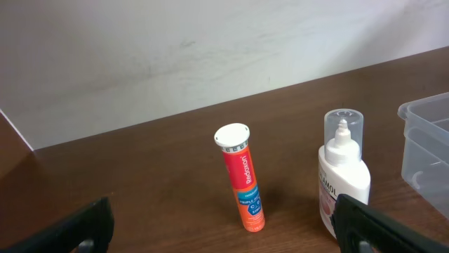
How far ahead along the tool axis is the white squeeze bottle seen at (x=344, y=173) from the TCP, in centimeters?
9.0
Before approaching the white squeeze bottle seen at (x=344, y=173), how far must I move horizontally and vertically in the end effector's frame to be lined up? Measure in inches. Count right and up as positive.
4.1, -2.0
